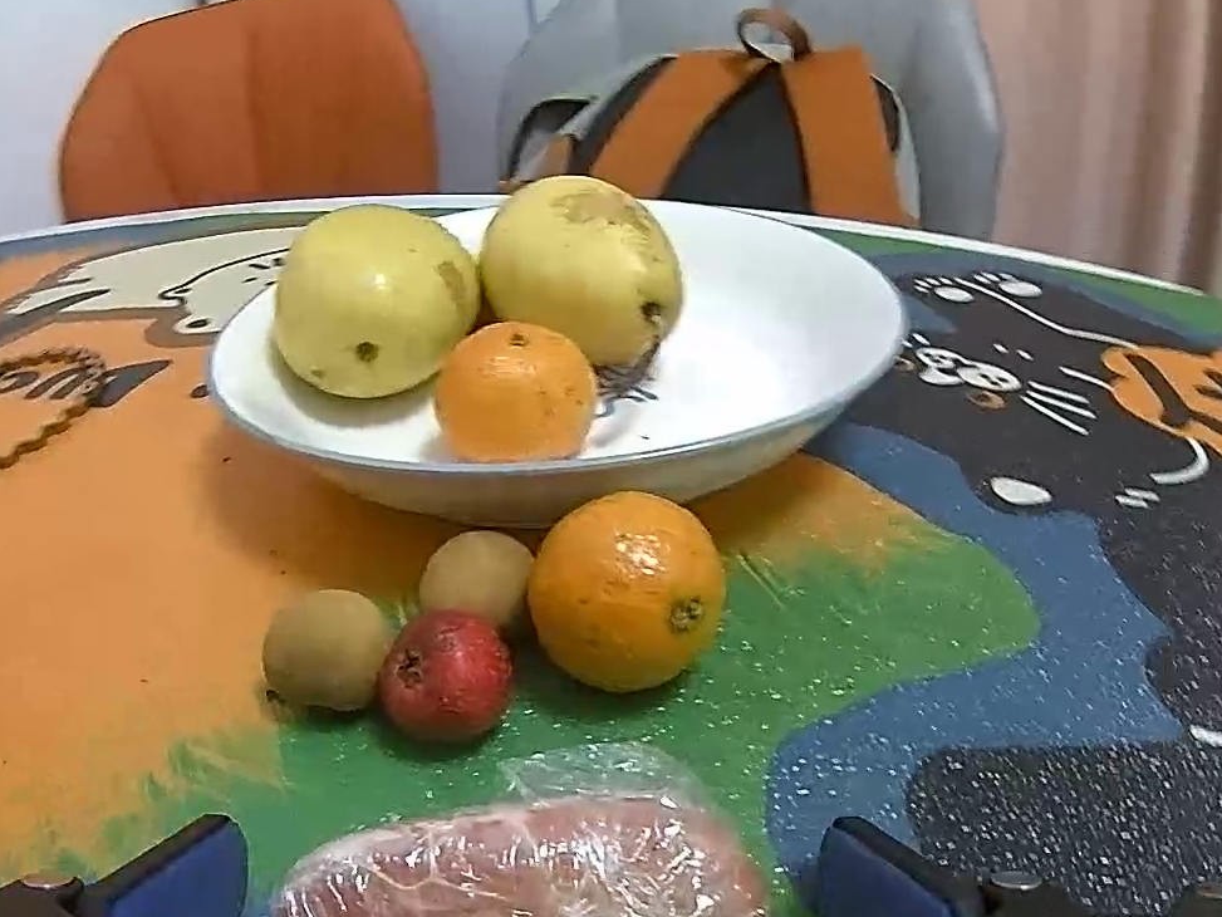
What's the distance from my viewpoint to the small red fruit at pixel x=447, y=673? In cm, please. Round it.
The depth is 17 centimeters.
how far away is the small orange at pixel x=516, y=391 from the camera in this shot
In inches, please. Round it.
Looks like 9 inches.
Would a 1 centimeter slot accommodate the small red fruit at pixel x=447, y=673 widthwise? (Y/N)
N
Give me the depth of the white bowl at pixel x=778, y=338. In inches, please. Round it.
11 inches or so.
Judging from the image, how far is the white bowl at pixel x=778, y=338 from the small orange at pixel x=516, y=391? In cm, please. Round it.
Estimated: 10 centimeters.
